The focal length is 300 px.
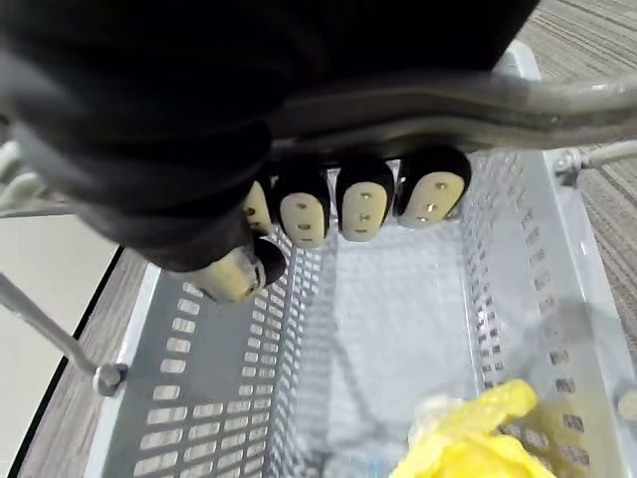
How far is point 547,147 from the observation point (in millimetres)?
77

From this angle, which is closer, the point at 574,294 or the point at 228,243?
the point at 228,243

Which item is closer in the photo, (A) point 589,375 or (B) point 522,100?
(B) point 522,100

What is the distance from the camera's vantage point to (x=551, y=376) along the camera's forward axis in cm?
15.1

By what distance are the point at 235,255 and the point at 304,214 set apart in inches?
0.95

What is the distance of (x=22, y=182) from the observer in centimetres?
9.6

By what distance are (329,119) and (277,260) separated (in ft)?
0.184

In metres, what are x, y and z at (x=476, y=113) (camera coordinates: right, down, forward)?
(0.035, -0.029, 0.063)

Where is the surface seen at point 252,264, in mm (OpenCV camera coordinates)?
(-18, 4, 91)

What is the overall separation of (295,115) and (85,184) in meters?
0.040

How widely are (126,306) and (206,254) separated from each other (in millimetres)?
1299

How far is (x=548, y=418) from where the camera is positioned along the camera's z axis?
0.503 feet

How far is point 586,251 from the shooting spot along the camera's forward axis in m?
0.127

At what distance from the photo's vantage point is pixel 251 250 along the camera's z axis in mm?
90

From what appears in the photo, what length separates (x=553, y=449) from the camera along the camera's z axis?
0.147 meters

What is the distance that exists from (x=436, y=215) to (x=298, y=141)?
53mm

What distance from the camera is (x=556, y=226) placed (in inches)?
5.81

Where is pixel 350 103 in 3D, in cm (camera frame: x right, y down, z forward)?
(0.8, -3.0, 6.1)

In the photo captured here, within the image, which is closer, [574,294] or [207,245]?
[207,245]

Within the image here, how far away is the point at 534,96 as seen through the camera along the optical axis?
0.063 m
